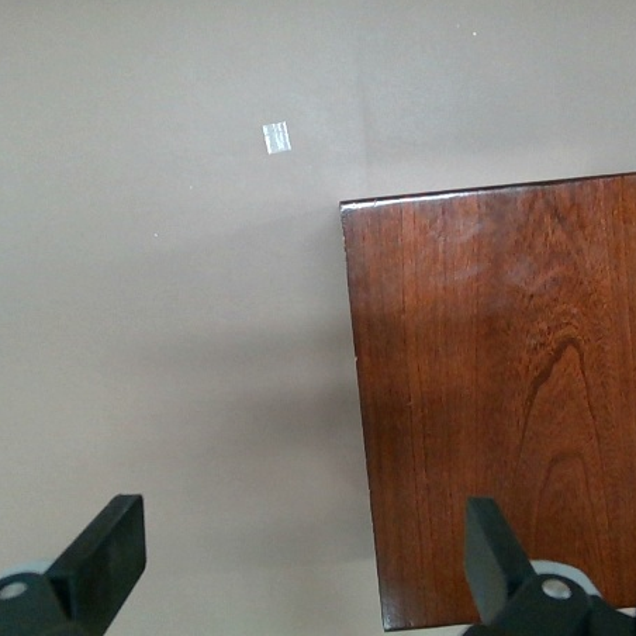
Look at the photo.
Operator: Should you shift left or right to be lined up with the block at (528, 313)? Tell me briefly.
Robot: My answer: right.
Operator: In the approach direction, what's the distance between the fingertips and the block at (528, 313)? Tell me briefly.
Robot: Approximately 232 mm.
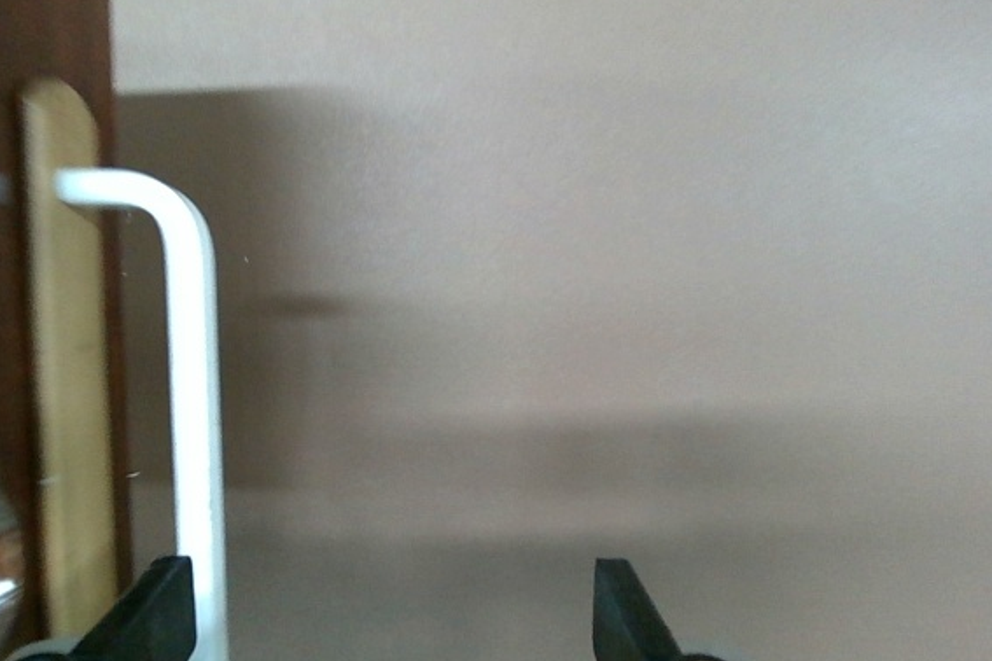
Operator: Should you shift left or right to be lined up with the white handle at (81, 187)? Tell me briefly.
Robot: My answer: left.
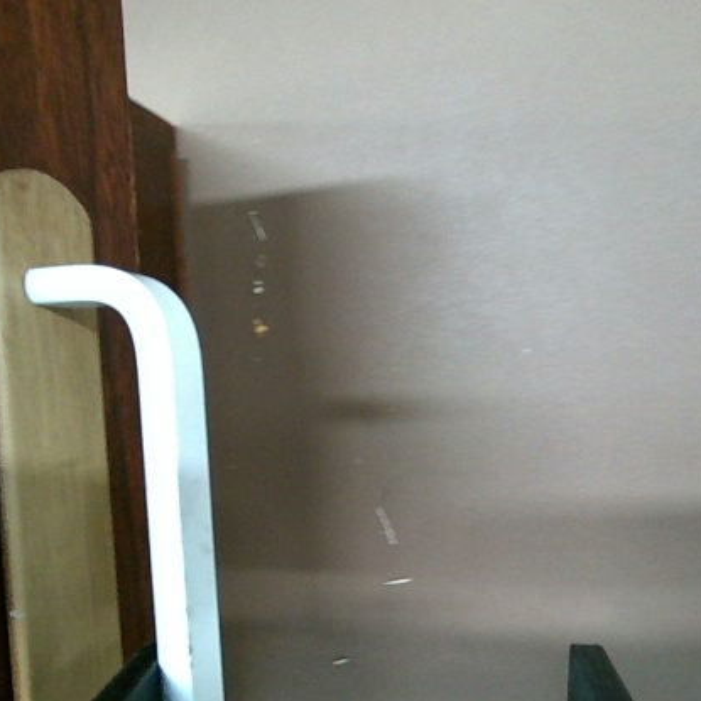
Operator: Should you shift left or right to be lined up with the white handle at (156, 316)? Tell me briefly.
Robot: My answer: left.
